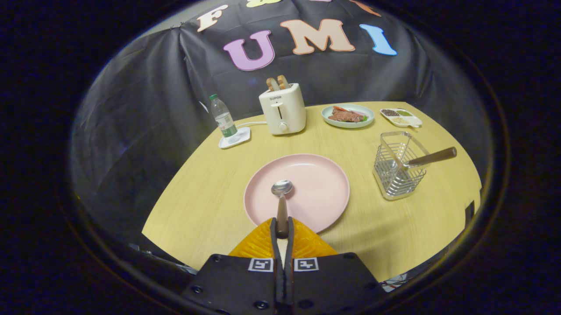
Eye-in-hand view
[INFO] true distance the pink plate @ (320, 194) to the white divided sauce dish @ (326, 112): 43.2 cm
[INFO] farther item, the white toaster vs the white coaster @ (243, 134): the white coaster
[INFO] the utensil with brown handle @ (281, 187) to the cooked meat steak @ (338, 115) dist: 37.6 cm
